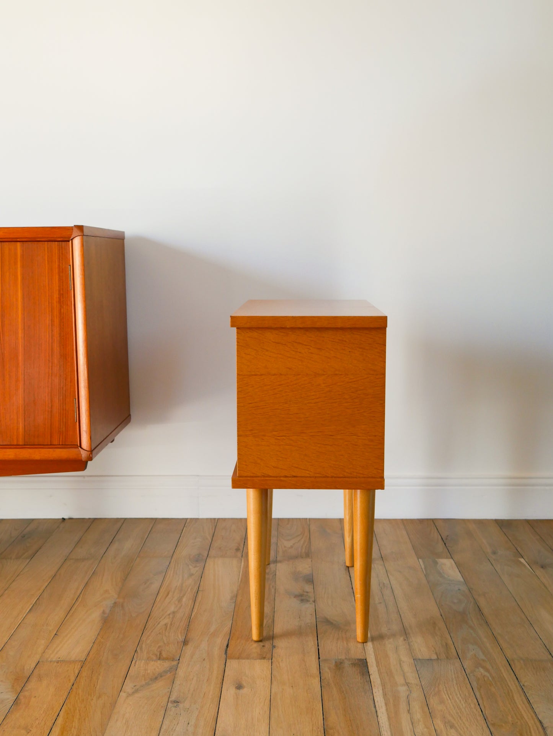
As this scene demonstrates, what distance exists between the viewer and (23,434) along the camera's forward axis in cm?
148

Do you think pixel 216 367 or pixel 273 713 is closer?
pixel 273 713

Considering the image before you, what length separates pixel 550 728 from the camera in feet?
3.33

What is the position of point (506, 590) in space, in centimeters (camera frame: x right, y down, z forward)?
(52, 50, 145)

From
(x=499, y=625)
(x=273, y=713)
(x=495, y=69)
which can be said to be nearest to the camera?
(x=273, y=713)

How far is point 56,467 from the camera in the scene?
1.51 m

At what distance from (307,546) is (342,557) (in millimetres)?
108

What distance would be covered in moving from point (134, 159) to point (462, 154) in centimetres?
88

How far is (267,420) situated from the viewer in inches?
46.3

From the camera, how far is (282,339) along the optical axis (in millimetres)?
1148

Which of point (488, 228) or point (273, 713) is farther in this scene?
point (488, 228)

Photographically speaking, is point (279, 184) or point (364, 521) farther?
point (279, 184)

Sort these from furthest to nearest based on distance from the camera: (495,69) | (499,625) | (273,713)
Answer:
(495,69), (499,625), (273,713)

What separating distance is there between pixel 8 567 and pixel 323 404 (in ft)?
3.11

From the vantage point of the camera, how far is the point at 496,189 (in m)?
1.74

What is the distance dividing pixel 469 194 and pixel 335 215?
369 millimetres

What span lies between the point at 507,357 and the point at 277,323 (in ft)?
3.09

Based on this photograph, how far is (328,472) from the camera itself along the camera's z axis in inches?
46.8

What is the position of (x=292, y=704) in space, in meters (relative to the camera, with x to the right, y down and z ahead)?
(0.03, 0.57, 1.08)

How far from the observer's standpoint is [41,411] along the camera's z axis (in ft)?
4.83

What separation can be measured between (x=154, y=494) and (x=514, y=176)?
1345 mm

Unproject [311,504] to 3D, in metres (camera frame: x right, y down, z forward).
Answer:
(0.10, 0.40, 1.86)

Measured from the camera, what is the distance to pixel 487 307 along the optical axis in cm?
179
